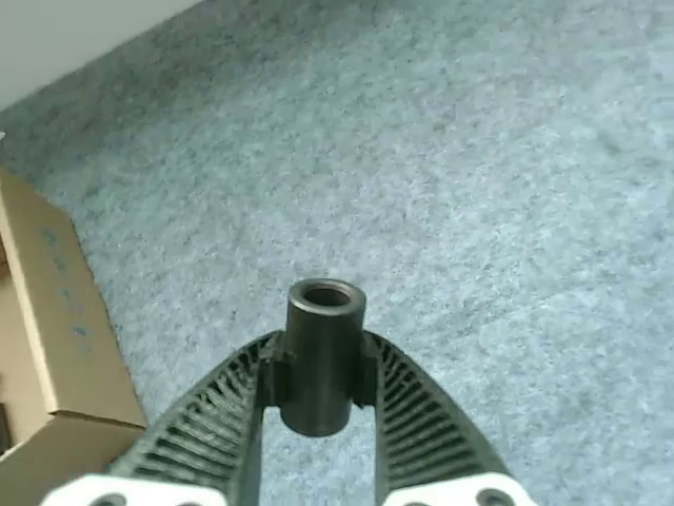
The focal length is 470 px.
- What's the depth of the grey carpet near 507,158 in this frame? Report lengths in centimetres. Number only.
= 21.2
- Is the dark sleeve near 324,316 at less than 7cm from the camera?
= no
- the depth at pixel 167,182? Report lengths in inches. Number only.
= 10.7
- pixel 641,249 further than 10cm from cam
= yes
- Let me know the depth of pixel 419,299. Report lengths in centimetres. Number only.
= 19.6
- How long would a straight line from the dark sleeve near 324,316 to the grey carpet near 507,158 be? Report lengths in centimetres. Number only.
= 14.5
